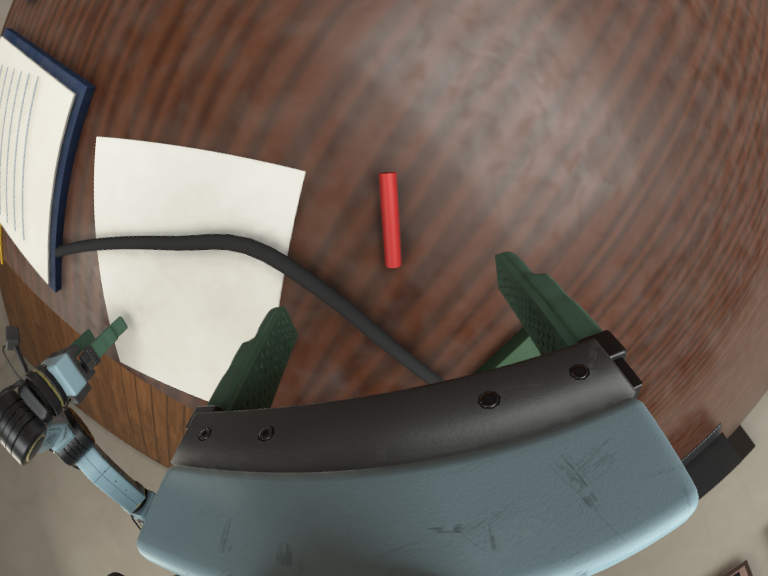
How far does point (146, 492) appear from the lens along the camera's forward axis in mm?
441

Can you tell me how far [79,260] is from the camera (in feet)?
0.975

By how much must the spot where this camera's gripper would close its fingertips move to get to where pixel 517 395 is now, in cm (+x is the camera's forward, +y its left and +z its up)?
(-9.9, -2.3, -1.7)

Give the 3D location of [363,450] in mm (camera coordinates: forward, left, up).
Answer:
(53, 4, -31)

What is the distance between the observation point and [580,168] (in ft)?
0.830

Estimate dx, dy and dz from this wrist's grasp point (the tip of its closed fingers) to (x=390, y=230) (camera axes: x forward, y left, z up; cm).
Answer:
(12.1, -0.3, 5.7)

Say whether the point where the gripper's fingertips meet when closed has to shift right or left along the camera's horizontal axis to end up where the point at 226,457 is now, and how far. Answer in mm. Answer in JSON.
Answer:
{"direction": "left", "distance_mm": 40}

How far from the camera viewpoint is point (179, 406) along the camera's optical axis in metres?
1.592

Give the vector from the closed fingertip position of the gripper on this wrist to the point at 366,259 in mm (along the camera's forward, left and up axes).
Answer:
(151, 21, 33)

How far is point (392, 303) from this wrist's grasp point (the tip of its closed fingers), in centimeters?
17.5

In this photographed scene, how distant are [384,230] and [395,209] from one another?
0.023 metres

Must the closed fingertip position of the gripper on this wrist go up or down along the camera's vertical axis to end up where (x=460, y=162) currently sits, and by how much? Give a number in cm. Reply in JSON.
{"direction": "up", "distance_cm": 12.1}

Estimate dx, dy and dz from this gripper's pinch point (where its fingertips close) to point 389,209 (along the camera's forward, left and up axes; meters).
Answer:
(0.111, -0.002, 0.075)

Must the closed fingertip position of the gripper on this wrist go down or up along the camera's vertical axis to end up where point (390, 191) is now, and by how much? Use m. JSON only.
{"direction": "up", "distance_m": 0.089}

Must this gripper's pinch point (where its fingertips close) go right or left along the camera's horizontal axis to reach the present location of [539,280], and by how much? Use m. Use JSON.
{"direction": "right", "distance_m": 0.058}

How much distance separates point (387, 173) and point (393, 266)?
3.48 inches

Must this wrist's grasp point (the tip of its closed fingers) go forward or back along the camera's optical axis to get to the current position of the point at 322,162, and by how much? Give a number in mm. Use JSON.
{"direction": "forward", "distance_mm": 106}

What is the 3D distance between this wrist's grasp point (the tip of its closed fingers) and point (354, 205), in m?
0.153

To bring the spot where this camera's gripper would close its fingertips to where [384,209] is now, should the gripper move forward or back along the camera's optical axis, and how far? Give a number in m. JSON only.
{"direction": "forward", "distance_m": 0.113}

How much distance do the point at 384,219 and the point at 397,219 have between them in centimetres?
1.2
